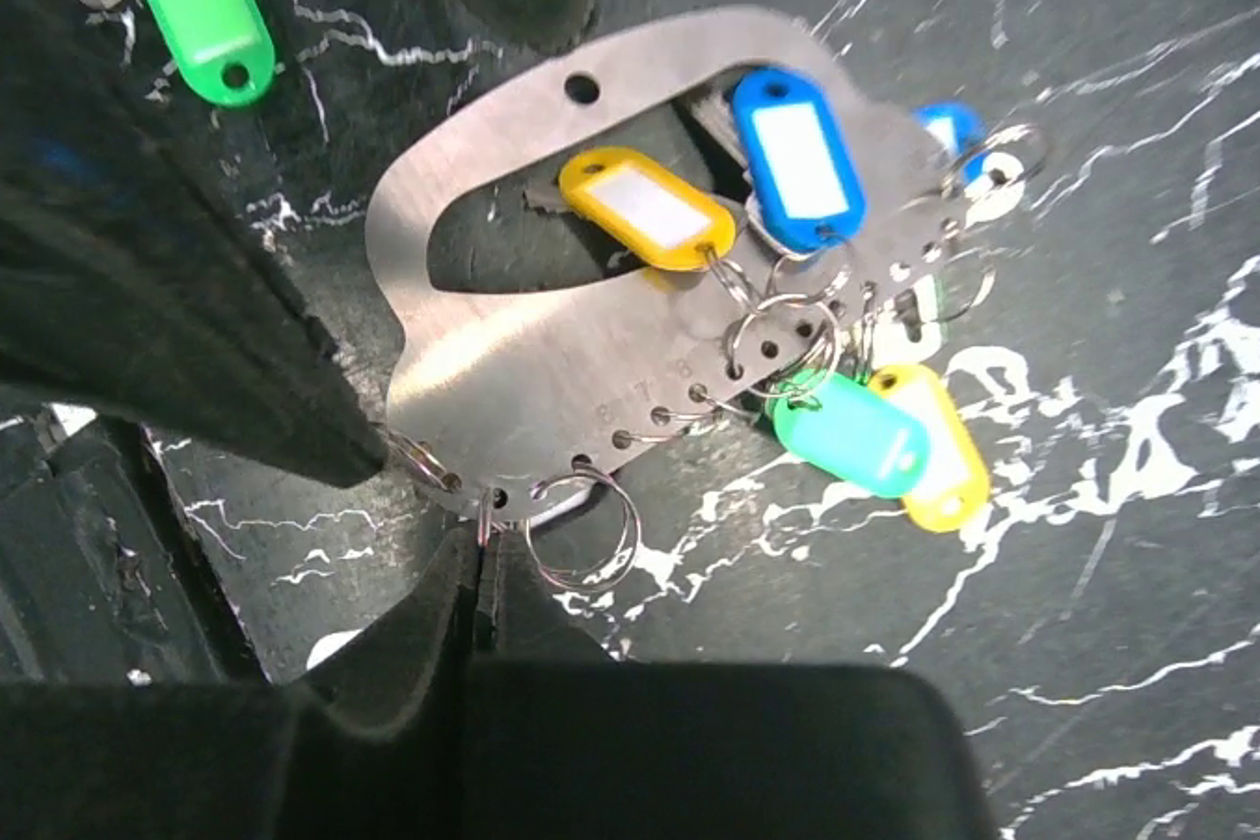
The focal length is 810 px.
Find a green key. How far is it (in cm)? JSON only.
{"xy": [857, 438], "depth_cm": 19.1}
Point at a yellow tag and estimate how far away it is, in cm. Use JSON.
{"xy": [626, 192], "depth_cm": 17.6}
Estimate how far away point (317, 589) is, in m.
0.212
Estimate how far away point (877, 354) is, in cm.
20.3
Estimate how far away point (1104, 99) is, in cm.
19.6
